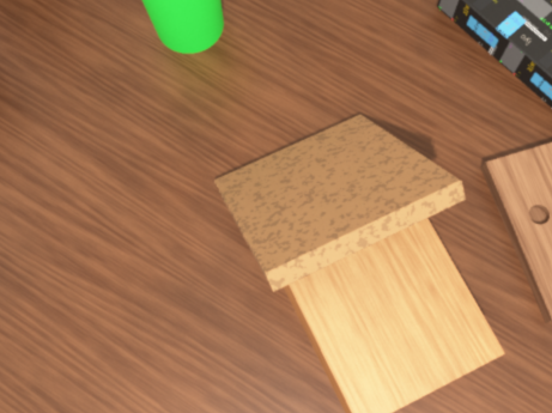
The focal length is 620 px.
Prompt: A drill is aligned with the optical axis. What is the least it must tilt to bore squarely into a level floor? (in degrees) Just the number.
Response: 19

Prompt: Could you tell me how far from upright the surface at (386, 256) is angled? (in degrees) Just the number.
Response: 90

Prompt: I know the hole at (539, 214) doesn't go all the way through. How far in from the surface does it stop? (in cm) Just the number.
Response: 0.5

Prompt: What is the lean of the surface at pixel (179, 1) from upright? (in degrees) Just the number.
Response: 2

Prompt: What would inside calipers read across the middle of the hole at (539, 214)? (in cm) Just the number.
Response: 1.2

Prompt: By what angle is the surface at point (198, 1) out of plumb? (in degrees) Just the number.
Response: 2

